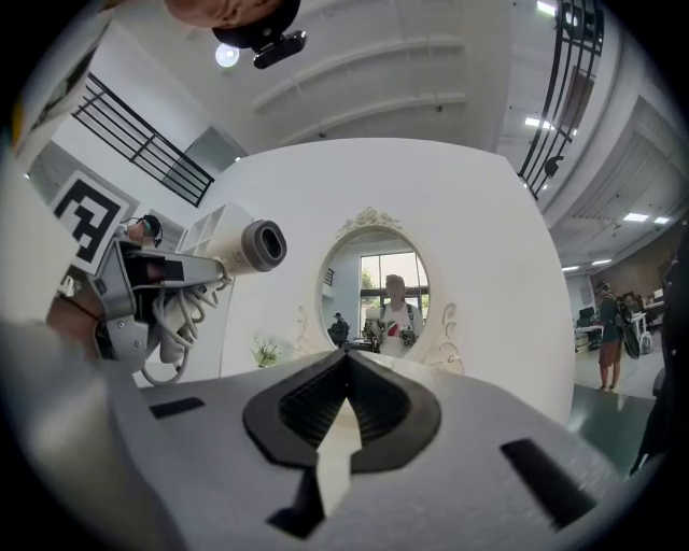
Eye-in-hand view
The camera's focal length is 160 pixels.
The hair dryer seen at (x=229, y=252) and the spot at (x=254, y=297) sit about 32 inches from each other.
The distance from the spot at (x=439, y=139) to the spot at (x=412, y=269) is 192 inches.
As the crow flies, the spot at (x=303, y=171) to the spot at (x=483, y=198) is 50 inches.
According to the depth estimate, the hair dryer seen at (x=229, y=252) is 8 inches from the camera.
